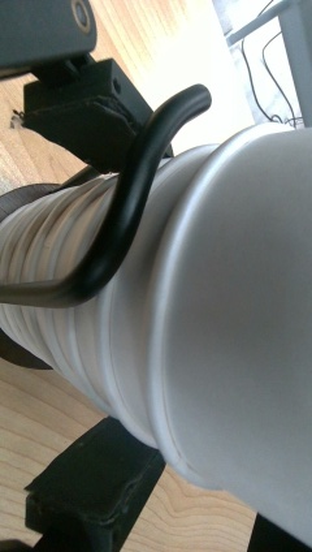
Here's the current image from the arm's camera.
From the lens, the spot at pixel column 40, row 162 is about 16.5 centimetres away.
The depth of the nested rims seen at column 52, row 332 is 7.9 centimetres.
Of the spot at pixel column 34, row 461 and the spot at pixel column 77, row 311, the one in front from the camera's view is the spot at pixel column 77, row 311.
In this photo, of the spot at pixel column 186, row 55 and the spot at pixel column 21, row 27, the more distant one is the spot at pixel column 186, row 55.
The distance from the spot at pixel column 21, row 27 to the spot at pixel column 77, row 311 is 5.4 centimetres.
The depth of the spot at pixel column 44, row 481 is 7.2 centimetres.
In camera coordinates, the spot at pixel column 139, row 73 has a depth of 21.6 centimetres.
